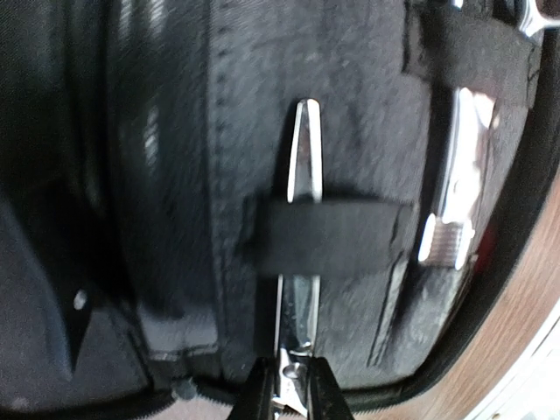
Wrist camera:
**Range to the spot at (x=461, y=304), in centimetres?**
9

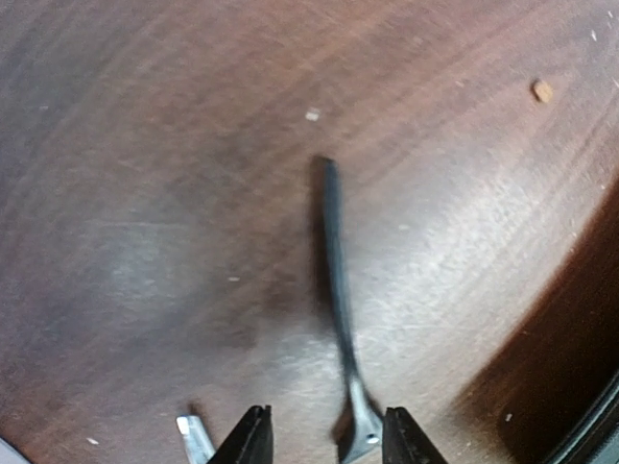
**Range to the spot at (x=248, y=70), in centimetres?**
10

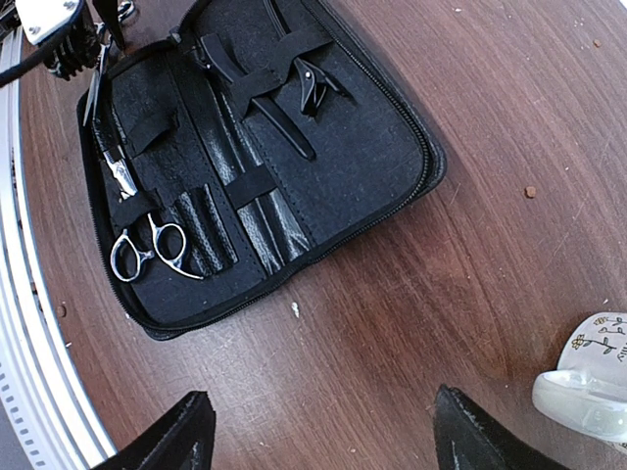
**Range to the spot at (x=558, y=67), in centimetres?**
21

